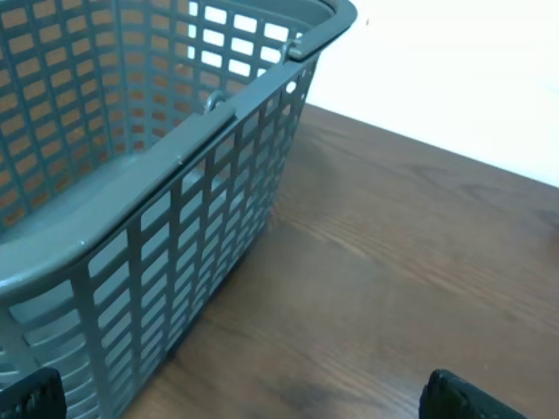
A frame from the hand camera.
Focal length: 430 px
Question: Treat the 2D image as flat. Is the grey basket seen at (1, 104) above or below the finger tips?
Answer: above

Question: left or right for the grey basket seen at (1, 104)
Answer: left

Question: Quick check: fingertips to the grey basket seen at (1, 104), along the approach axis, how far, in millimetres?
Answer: 353 mm

